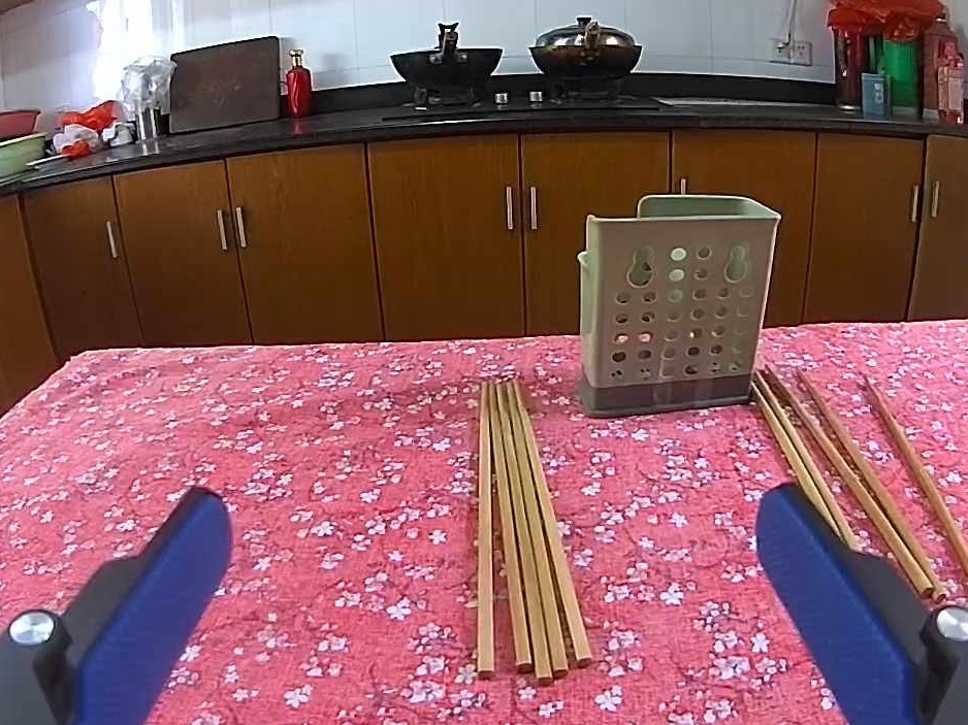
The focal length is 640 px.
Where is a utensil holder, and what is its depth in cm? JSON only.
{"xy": [679, 306], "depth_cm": 40.9}
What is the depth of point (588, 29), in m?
1.567
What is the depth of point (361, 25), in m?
1.893
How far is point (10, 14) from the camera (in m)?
1.808
